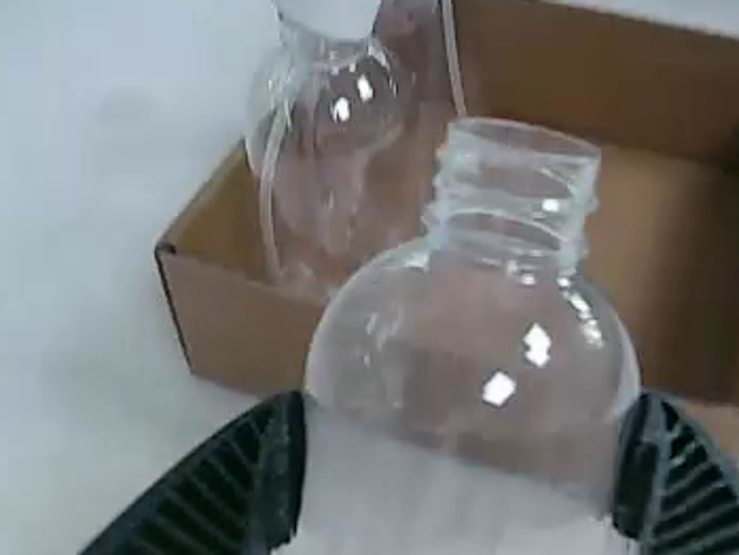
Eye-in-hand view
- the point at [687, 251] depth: 31.0 centimeters.
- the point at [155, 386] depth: 29.0 centimeters.
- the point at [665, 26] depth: 30.1 centimeters.
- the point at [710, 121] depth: 31.4 centimeters.
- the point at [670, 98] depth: 31.5 centimeters.
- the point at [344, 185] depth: 22.7 centimeters.
